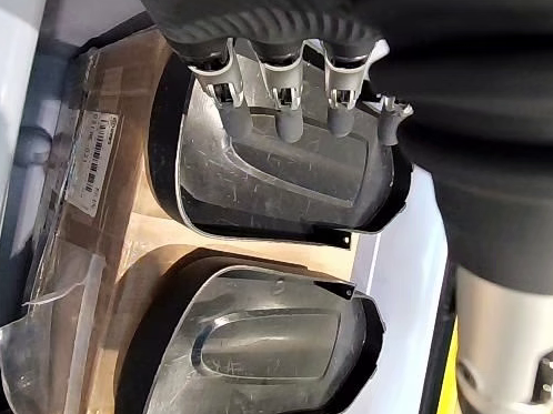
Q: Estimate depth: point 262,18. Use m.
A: ~0.079m.
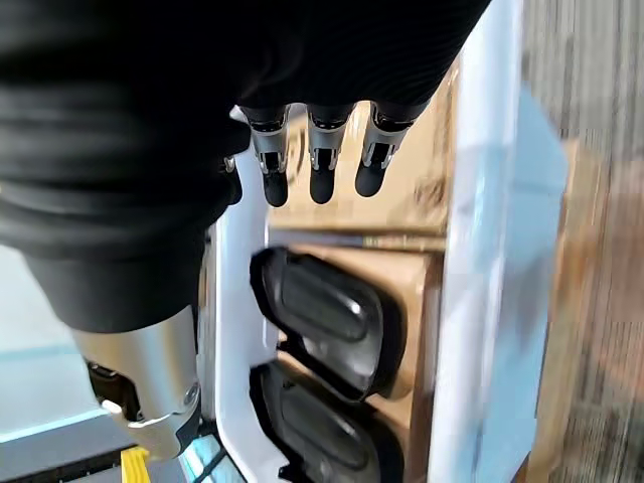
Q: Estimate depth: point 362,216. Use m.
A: ~0.312m.
